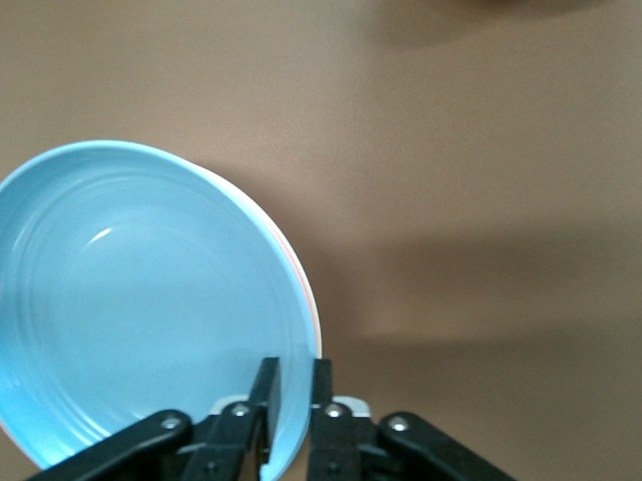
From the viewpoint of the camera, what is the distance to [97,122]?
0.755 feet

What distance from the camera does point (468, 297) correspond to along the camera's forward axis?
0.660 ft

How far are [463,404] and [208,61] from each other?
0.234 meters

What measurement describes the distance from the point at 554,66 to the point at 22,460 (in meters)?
0.402

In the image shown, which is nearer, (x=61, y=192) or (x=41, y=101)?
(x=61, y=192)

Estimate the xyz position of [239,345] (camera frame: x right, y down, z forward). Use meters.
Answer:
(-0.045, 0.055, 0.206)

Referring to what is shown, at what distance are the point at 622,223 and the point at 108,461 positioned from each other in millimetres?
225

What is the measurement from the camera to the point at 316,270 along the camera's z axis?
214 mm

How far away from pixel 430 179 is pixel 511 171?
0.039 meters

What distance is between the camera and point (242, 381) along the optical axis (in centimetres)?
20.7

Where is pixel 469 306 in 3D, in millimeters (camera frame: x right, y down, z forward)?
(76, 33, 201)

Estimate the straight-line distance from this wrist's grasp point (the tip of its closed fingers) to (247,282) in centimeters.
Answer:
5.9

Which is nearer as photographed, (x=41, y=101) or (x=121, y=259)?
(x=121, y=259)

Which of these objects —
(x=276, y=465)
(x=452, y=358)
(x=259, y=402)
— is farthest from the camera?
(x=452, y=358)

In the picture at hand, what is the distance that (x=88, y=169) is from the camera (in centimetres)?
19.1

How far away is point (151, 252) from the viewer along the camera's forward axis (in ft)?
0.680

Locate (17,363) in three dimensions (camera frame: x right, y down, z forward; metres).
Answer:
(-0.173, 0.069, 0.217)

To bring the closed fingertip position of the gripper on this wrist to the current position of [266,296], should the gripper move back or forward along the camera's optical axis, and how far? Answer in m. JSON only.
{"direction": "forward", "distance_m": 0.031}

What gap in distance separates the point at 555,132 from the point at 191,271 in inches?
7.72

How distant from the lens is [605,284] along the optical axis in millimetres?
189

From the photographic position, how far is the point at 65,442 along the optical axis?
0.697 feet

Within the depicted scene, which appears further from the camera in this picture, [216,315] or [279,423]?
[216,315]

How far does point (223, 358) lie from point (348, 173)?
12.0 cm

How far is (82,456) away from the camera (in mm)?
96

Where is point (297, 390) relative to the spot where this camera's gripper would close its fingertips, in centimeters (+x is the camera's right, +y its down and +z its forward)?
(-0.2, 1.1, 2.0)

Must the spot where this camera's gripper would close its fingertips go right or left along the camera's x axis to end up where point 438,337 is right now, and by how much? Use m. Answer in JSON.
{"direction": "right", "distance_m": 0.072}

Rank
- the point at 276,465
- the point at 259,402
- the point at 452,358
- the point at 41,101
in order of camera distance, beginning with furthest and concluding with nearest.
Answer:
the point at 41,101
the point at 452,358
the point at 276,465
the point at 259,402
